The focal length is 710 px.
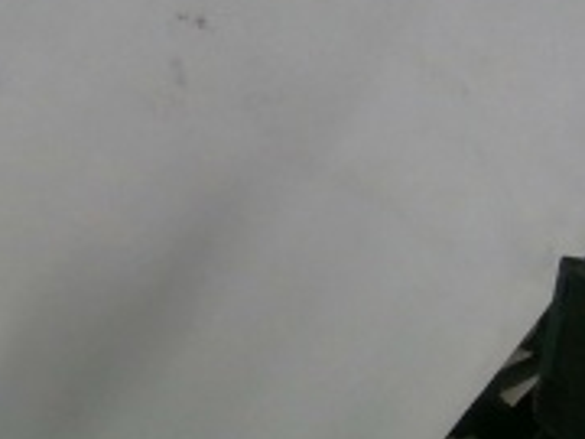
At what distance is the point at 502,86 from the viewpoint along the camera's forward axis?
0.768 feet

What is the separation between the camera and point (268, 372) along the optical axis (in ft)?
0.709

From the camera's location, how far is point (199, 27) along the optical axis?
0.631 ft

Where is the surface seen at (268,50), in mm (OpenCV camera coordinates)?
(-8, -48, 202)

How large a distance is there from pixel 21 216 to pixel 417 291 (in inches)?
4.90

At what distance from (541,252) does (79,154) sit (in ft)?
0.503

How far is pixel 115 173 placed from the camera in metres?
0.189

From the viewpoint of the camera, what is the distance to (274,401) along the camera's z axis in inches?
8.59

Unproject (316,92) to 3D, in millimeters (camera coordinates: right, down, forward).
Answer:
(6, -37, 210)

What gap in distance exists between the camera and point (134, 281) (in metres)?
0.196

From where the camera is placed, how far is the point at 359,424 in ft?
0.756

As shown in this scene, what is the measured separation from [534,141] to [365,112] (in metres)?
0.060

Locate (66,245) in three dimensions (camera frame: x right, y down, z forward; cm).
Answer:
(-6.2, 0.7, 18.6)

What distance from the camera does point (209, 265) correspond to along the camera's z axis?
204 millimetres

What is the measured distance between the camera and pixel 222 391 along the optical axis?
0.692ft

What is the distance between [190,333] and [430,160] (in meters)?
0.091

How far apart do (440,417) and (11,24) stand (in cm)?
18.0

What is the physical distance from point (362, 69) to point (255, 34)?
35 mm
